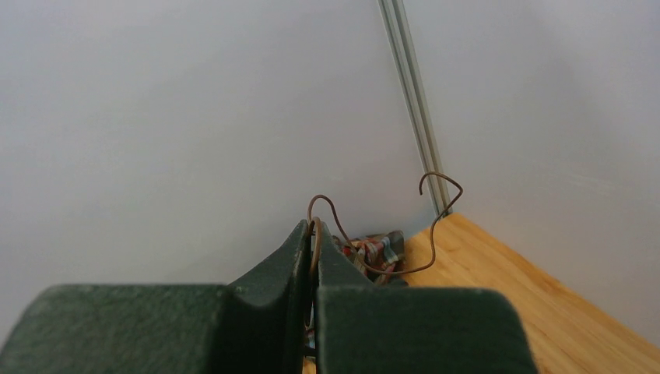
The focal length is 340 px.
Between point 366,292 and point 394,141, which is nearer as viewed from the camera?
point 366,292

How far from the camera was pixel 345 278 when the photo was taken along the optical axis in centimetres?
8.4

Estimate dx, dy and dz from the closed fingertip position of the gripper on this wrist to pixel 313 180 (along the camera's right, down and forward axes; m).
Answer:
(-0.023, -0.029, 0.551)

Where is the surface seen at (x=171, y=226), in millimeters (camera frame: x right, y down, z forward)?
(-299, 79, 642)

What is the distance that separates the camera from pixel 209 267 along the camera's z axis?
700 millimetres

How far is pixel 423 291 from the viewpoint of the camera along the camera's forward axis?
34mm

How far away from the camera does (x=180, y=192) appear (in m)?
0.623

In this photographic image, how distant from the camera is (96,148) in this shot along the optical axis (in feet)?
1.812

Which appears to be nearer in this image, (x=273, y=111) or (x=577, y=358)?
(x=577, y=358)

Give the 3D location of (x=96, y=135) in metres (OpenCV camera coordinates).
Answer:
(-0.379, -0.082, 0.544)

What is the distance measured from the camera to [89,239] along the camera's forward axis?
60.3 centimetres

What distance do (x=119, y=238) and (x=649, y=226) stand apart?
2.596 feet

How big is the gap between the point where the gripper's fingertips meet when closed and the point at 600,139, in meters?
0.396

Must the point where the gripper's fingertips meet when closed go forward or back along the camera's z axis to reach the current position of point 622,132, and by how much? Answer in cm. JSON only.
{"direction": "forward", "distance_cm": 20.2}

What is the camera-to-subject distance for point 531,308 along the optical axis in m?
0.546

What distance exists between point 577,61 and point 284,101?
1.438ft

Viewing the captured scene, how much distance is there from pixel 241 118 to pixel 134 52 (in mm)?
192

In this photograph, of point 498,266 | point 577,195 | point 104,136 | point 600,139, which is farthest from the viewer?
point 498,266

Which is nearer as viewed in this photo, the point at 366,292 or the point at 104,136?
the point at 366,292

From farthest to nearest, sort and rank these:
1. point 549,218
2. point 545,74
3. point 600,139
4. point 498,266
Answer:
1. point 498,266
2. point 549,218
3. point 545,74
4. point 600,139

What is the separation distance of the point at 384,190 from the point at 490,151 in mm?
257

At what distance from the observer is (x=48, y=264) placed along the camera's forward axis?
0.597 meters

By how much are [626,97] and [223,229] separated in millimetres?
640

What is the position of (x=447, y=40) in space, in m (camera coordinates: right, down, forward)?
(0.193, -0.232, 0.533)

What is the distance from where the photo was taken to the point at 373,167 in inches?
28.91

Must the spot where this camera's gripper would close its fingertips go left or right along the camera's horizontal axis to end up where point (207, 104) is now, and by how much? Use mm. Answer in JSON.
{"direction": "left", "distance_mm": 202}

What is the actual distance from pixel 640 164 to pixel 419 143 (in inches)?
16.43
